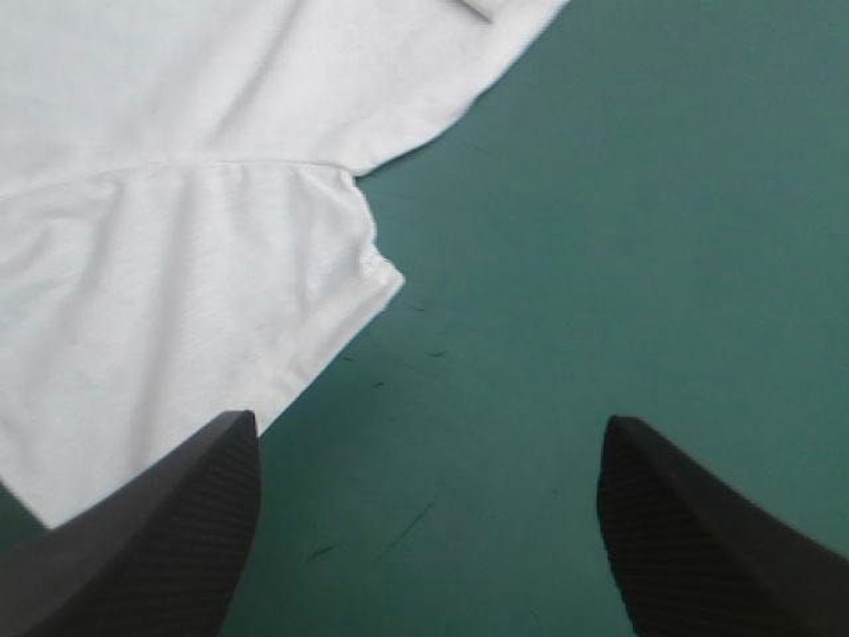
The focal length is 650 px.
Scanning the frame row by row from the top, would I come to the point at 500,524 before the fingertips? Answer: No
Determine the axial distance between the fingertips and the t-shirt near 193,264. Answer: Approximately 17.5 cm
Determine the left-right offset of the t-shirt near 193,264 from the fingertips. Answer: Left 10.4 cm
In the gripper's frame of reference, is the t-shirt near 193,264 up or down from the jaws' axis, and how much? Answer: Down 2.1 cm
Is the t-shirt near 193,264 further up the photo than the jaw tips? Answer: Yes
